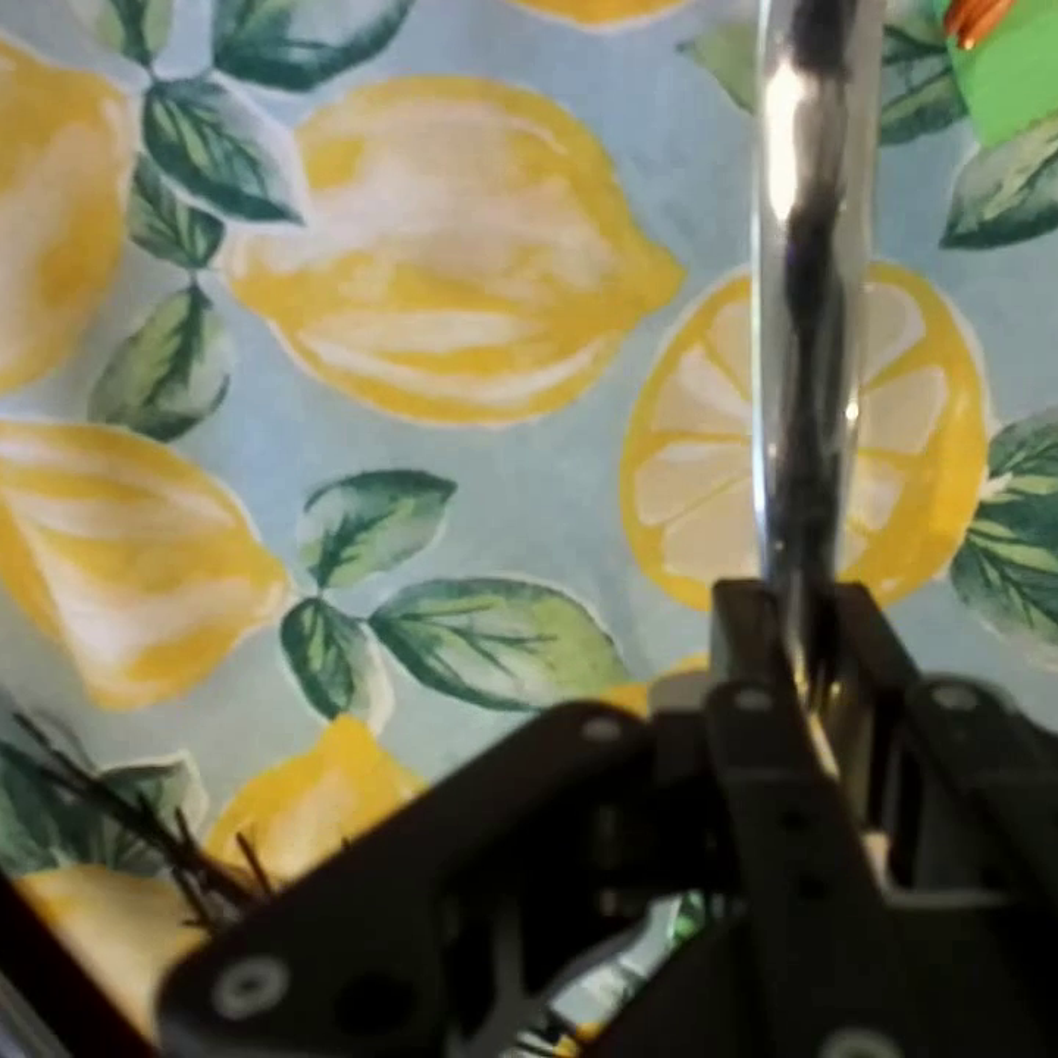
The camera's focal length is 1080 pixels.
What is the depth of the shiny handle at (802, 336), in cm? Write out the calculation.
True size ≈ 1.5 cm
Opposite edges: (754, 334), (857, 340)
Apparent size = √((857 - 754)² + (340 - 334)²) = 103 px
Distance from the camera = focal length × true size / apparent size = 1080 × 1.5 / 103 = 15.7 cm
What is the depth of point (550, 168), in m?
0.205
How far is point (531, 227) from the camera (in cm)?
20.9
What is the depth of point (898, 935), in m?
0.083
